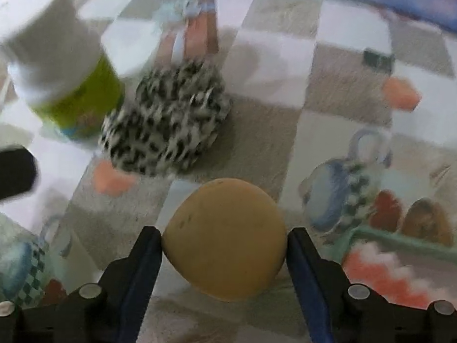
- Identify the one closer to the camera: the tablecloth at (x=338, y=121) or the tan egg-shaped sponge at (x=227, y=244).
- the tan egg-shaped sponge
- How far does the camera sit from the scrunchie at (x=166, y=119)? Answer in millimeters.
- 146mm
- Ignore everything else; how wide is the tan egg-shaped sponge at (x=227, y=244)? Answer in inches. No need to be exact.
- 2in
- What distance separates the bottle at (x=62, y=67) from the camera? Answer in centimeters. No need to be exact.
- 13cm
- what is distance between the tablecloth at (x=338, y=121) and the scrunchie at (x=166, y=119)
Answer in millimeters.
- 108mm
